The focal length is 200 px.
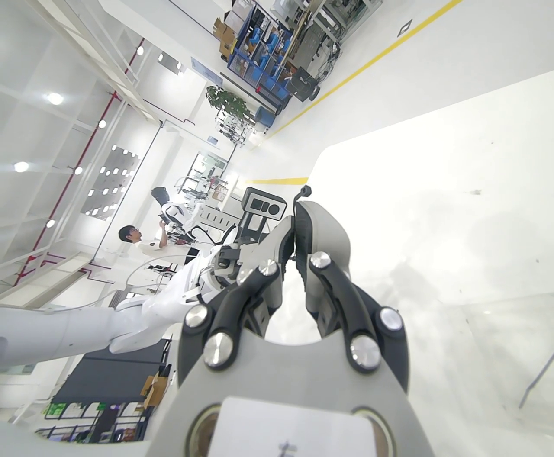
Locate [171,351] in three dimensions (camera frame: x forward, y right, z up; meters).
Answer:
(4.075, -2.584, -2.907)

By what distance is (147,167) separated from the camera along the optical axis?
5.840 metres

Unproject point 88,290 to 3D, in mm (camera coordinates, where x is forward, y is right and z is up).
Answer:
(5221, -5536, -2076)

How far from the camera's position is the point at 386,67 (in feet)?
5.945

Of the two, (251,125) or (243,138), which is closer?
(251,125)

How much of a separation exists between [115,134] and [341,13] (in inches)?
252.24

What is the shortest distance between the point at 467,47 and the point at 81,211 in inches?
329.49

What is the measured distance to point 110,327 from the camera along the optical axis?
1.377 ft

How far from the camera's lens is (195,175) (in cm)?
606.2

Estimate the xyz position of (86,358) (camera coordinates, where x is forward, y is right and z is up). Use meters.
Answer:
(3.424, -3.691, -2.589)

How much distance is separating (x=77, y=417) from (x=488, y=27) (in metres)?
6.558

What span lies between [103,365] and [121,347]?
194.52 inches

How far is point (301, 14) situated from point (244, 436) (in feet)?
14.993

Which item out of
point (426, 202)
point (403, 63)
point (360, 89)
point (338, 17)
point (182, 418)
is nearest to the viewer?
point (182, 418)

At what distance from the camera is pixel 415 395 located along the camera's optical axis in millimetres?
237

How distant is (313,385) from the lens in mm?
53

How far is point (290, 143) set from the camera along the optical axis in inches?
129.80

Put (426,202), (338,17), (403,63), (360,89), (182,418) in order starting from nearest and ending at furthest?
(182,418), (426,202), (403,63), (360,89), (338,17)

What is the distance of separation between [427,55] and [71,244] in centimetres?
862.2

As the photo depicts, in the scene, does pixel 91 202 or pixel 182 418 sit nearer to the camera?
pixel 182 418

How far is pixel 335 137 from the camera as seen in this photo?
6.863ft

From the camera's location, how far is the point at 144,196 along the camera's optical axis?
5890 millimetres

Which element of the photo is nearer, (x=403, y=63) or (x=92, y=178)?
(x=403, y=63)
